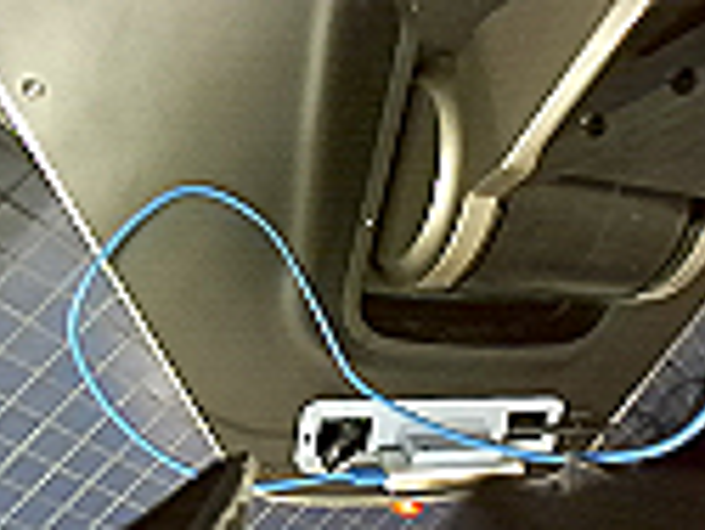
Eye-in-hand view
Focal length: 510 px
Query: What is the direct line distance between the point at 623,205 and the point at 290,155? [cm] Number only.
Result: 17.9
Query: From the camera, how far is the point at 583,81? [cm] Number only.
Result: 19.6
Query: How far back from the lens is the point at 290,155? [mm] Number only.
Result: 289
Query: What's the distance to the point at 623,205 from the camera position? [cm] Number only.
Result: 27.1
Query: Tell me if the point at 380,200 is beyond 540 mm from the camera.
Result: Nope.
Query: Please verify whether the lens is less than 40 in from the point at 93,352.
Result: Yep.
